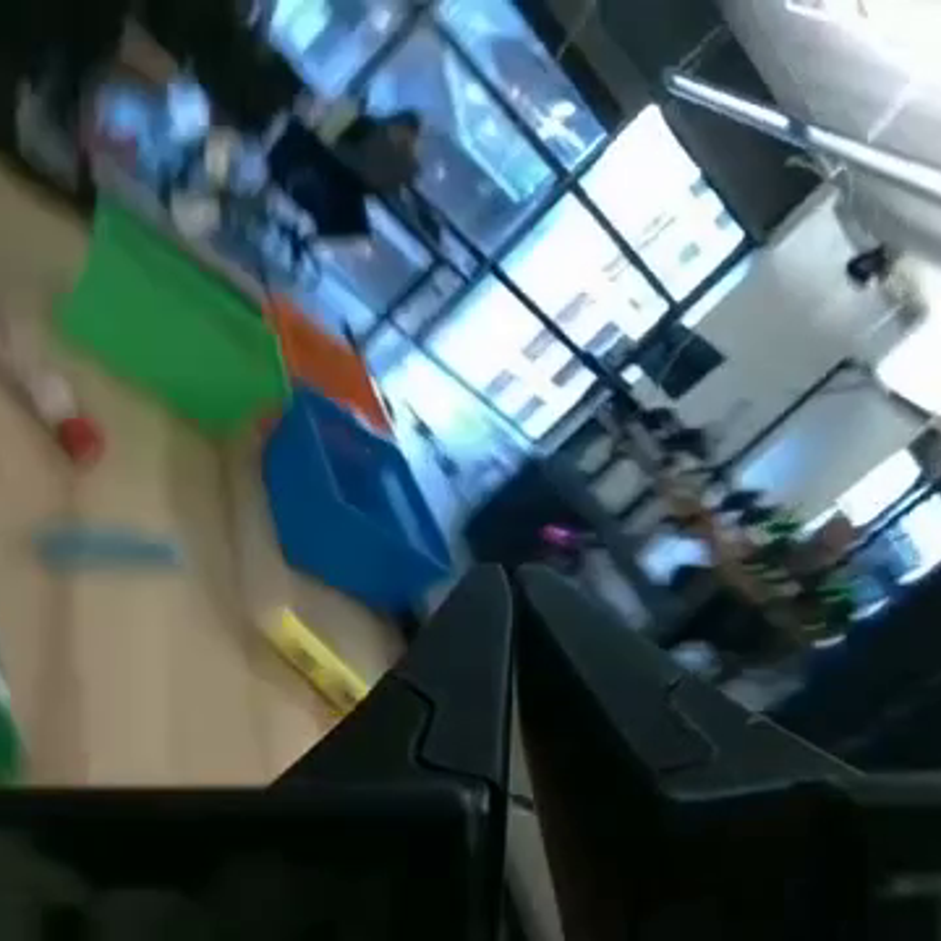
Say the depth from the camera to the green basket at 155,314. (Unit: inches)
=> 19.9 inches
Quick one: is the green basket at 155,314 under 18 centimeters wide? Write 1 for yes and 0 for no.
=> 1
